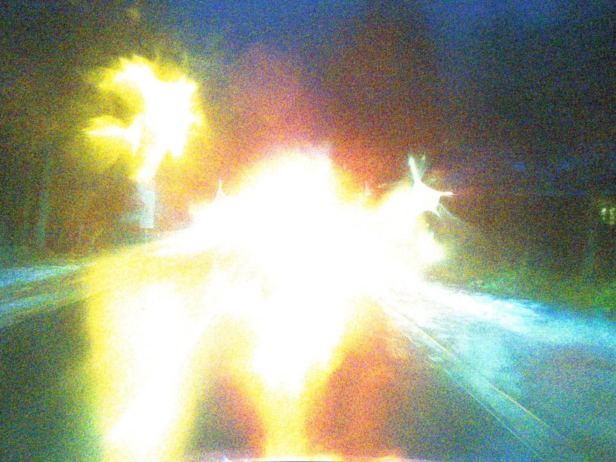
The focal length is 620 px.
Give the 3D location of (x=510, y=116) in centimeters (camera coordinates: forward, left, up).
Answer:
(2303, -745, 403)

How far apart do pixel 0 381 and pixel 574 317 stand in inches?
333

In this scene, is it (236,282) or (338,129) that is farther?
(338,129)

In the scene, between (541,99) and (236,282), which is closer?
(236,282)

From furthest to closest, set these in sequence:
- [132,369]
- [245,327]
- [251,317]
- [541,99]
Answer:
[541,99], [251,317], [245,327], [132,369]

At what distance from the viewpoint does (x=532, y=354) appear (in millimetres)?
7358

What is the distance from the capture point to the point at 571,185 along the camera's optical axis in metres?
20.9

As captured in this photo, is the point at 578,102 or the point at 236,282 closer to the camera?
the point at 236,282

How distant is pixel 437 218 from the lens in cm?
2601

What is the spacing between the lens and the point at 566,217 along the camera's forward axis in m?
20.7

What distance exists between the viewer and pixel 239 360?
713cm

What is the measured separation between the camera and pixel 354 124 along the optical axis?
5035 cm

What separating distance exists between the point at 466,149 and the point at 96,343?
797 inches

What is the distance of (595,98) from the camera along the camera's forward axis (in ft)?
60.5

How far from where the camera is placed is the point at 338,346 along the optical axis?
8.24 m

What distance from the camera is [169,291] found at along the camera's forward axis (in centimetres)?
1436

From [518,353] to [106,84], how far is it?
24.5 m

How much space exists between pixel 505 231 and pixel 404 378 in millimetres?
17864

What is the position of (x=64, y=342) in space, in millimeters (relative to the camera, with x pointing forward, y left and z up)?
(8421, 3325, -1442)

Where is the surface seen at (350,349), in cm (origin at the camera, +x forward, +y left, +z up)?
(798, -55, -144)

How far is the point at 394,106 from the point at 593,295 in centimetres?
4052

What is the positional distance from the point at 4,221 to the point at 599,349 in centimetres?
3133

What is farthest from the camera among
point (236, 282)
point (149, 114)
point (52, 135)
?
point (149, 114)
